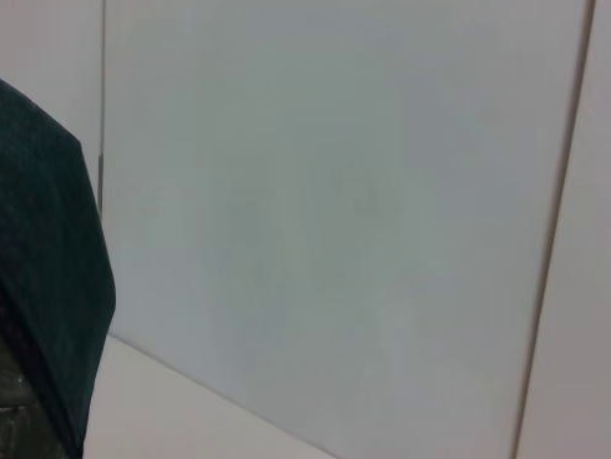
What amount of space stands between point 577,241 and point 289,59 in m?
0.198

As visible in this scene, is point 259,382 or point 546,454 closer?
point 546,454

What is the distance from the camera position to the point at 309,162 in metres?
0.455

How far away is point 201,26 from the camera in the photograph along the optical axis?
497mm

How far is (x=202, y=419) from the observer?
1.796ft

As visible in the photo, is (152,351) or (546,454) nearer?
(546,454)

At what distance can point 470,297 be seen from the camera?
395 mm

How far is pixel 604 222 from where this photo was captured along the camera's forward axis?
33.5 centimetres

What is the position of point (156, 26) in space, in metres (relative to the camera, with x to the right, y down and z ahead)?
(-0.104, -0.142, 0.528)

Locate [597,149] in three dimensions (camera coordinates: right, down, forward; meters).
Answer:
(0.125, -0.035, 0.330)

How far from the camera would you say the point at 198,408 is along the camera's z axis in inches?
22.17

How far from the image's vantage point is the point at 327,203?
1.484ft

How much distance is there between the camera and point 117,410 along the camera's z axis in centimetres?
56.0

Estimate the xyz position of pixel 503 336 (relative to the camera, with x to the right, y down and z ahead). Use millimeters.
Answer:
(100, 54, 387)

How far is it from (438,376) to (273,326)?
5.18 inches

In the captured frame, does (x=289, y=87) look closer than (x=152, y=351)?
Yes

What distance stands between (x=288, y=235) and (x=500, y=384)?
161mm

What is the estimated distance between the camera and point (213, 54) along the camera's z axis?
49.4 cm

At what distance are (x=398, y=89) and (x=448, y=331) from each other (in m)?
0.132

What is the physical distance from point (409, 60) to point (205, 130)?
0.575 ft
